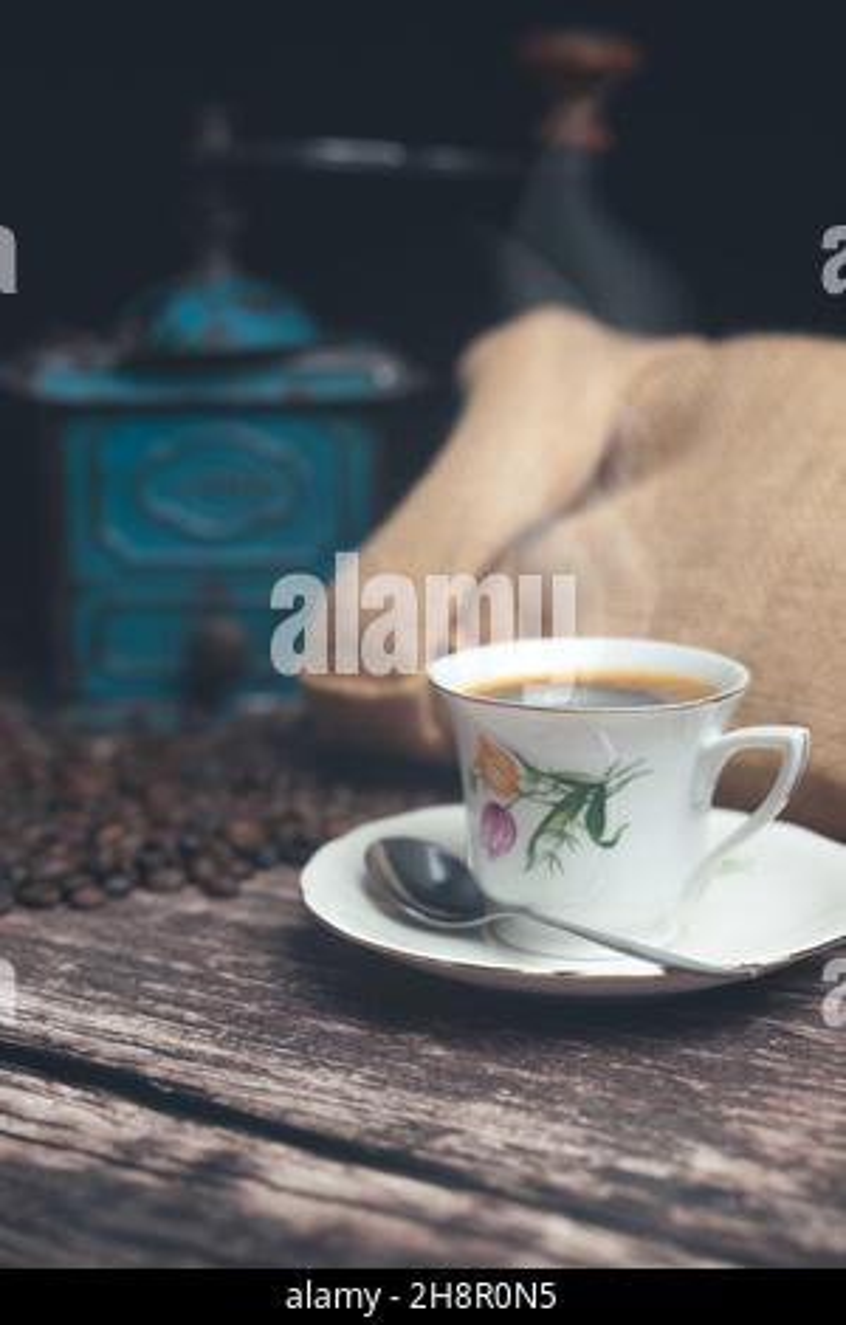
What's your best estimate of how long the black coffee in cup seen at column 593, row 689 is?
[1] 66 millimetres
[2] 26 millimetres
[3] 41 millimetres
[4] 16 millimetres
1
Can the hand, opened 54 millimetres, get around the cup handle seen at column 771, row 802?
[1] Yes
[2] No
1
Give your best guess for how wide the white porcelain cup seen at column 602, row 785 is.
[1] 170 millimetres
[2] 83 millimetres
2
Need the cup handle seen at column 771, row 802's length.
[1] 25 millimetres
[2] 48 millimetres
2
